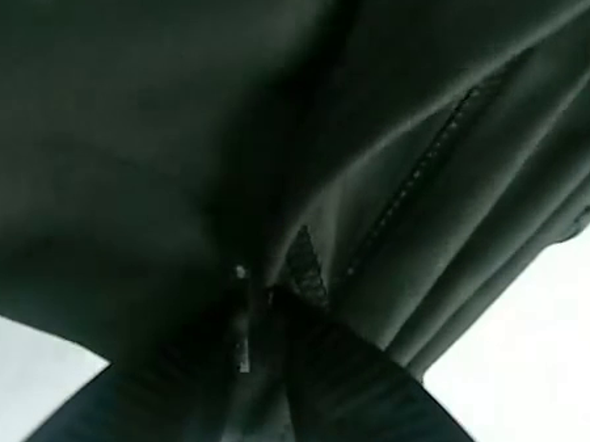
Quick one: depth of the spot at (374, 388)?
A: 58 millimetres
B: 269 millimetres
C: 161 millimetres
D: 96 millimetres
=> D: 96 millimetres
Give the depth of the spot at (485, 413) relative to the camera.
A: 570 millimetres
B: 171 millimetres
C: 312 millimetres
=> B: 171 millimetres
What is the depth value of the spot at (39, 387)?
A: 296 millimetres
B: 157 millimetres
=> B: 157 millimetres
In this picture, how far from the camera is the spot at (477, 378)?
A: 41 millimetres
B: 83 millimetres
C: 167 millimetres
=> C: 167 millimetres
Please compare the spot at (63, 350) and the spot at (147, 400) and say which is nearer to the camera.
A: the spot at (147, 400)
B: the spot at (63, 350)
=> A: the spot at (147, 400)
